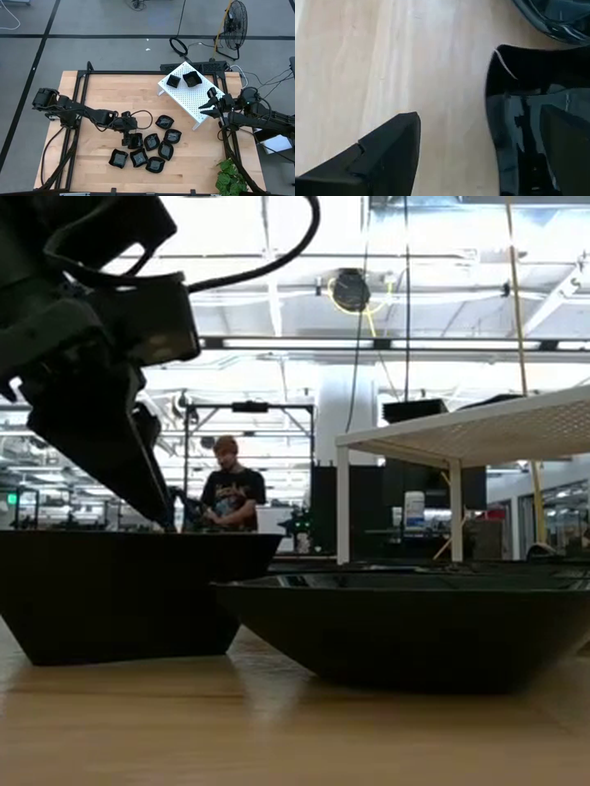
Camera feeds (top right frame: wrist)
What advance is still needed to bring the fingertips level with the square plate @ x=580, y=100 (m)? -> 0.043 m forward.
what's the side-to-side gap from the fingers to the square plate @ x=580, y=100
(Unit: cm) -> Best guess: 6.1 cm right.
